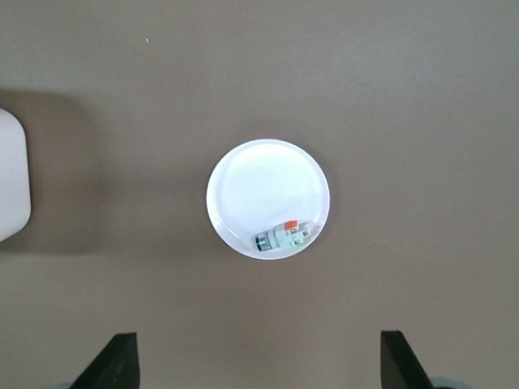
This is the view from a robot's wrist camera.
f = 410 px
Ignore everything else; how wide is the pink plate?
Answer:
7.3in
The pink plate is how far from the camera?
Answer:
24.8in
